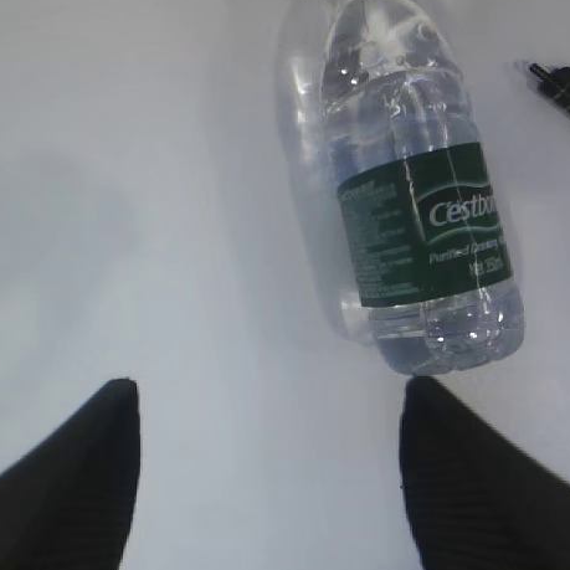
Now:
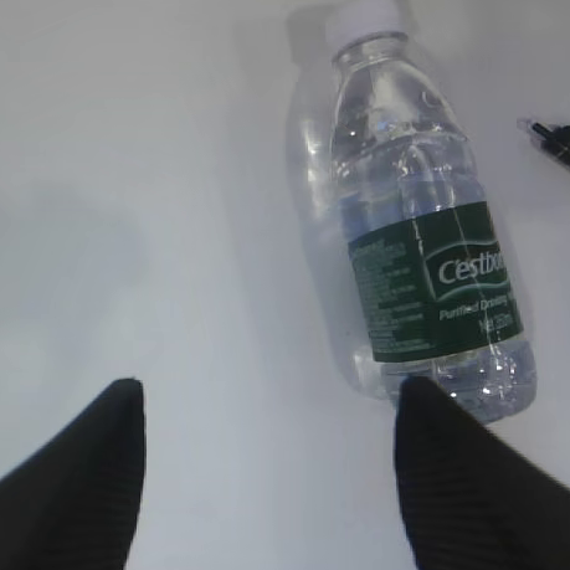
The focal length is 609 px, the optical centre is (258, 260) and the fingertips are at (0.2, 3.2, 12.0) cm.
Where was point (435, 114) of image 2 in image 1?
[430, 49]
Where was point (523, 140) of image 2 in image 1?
[520, 83]
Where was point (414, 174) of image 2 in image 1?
[406, 113]
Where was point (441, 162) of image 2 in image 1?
[435, 99]
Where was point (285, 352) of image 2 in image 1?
[271, 298]
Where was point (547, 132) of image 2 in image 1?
[544, 73]
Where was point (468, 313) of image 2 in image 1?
[458, 256]
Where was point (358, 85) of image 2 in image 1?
[350, 18]
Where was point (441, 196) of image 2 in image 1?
[434, 136]
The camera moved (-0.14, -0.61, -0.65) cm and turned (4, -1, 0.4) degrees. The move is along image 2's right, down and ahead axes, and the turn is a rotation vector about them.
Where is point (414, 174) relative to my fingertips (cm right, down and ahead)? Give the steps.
Same point in image 1: (406, 113)
Lens distortion: small
With the camera's turn undone = (406, 113) rotated by (-4, 1, -0.4) degrees = (414, 156)
Shift in y = 156 - 174 = -18 px
Pixels from centre = 156 - 260 = -104 px
Depth = (focal length × move down - pixels from centre × move ahead) / shift = (609 × (-0.61) - (-104) × (-0.65)) / (-18) = (-371.49 - 67.6) / (-18) = -439.09 / (-18) = 24.4 cm
Right of the camera = (x - centre x) × depth / focal length = (414 - 258) × 24.4 / 609 = 6.3 cm
Down from the camera = (y - centre y) × depth / focal length = (174 - 260) × 24.4 / 609 = -3.4 cm
Offset = (right, down, depth) - fingertips = (6.3, -3.4, 24.4) - (0.2, 3.2, 12.0) = (6.1, -6.6, 12.4) cm
Is that point where the fingertips would close? no
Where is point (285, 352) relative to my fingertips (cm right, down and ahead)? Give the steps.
Same point in image 1: (271, 298)
Lens distortion: small
With the camera's turn undone = (271, 298) rotated by (-4, 1, -0.4) degrees = (282, 341)
Shift in y = 341 - 352 = -11 px
Pixels from centre = 341 - 260 = 81 px
Depth = (focal length × move down - pixels from centre × move ahead) / shift = (609 × (-0.61) - 81 × (-0.65)) / (-11) = (-371.49 - (-52.65)) / (-11) = -318.84 / (-11) = 29.0 cm
Right of the camera = (x - centre x) × depth / focal length = (285 - 258) × 29.0 / 609 = 1.3 cm
Down from the camera = (y - centre y) × depth / focal length = (352 - 260) × 29.0 / 609 = 4.4 cm
Offset = (right, down, depth) - fingertips = (1.3, 4.4, 29.0) - (0.2, 3.2, 12.0) = (1.1, 1.2, 17.0) cm
Is that point where the fingertips would close? no
